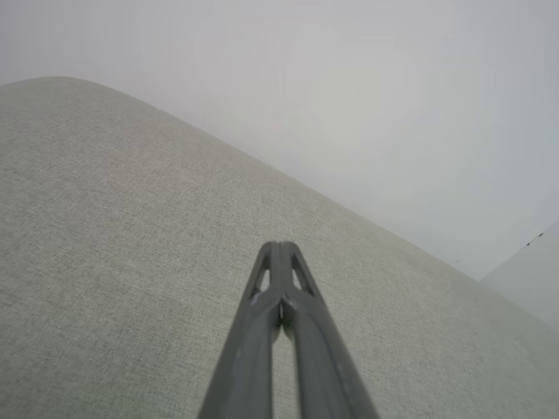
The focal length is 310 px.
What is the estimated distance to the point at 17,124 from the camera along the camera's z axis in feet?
0.926

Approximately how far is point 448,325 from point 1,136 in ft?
1.639

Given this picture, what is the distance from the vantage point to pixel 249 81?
569 mm

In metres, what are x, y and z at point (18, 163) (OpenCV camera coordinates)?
(-0.213, -0.037, 0.241)

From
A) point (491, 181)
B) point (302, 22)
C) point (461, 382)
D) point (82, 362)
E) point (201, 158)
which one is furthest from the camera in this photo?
point (491, 181)

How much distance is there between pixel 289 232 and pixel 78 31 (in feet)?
1.828

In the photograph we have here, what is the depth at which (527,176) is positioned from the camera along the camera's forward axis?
0.660 meters

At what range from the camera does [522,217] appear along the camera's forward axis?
0.721 meters

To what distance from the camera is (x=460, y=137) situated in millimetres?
615

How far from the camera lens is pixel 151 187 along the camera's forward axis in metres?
0.290

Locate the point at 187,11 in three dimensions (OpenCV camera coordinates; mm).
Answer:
(-160, -345, 514)

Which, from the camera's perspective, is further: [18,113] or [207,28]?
[207,28]

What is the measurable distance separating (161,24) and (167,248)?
1.562 ft

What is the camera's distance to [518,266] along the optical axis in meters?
0.843

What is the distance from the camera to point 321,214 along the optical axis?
16.35 inches

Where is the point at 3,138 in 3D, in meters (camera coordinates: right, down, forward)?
(-0.244, -0.063, 0.259)

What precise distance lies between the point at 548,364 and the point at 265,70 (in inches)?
25.69

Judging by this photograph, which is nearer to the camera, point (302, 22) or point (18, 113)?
point (18, 113)

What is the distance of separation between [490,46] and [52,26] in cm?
79.3

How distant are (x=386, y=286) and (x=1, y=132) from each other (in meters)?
0.415

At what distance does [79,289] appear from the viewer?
0.610 feet

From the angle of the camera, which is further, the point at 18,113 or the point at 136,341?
the point at 18,113

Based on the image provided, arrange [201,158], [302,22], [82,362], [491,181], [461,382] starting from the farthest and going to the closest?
[491,181] > [302,22] > [201,158] > [461,382] > [82,362]
